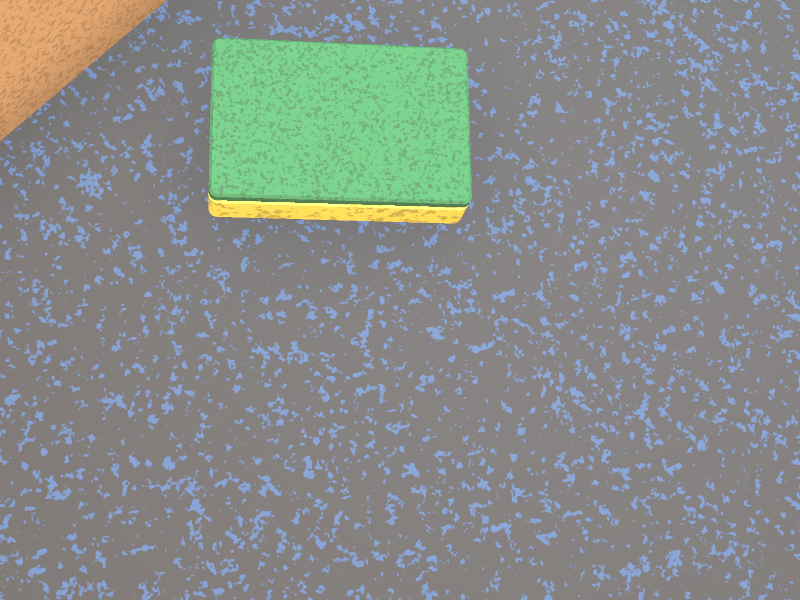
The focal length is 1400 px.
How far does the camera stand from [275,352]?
0.526 m

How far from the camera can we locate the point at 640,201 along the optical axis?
0.562 metres

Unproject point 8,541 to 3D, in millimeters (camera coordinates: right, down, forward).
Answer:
(-139, 86, 495)

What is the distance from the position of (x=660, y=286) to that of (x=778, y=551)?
0.365ft

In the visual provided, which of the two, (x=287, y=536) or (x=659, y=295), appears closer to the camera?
(x=287, y=536)

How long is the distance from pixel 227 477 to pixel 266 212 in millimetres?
101

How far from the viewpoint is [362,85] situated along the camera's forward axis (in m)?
0.531

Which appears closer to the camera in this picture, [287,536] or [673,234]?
[287,536]

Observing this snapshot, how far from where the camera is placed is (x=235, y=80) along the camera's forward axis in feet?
1.721

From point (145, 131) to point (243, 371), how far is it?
0.102 m

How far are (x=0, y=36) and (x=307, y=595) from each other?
0.222 m

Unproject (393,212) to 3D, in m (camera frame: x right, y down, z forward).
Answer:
(-0.002, -0.033, 0.533)

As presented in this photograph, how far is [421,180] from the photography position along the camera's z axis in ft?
1.719

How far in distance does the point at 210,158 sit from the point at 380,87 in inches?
2.78

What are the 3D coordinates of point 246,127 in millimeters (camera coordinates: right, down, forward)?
(-57, -64, 520)

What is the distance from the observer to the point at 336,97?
0.528 m

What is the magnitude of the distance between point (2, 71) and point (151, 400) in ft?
0.423

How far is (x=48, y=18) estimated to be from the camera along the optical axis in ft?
1.598

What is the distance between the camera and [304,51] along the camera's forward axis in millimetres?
531

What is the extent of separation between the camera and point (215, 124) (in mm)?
519
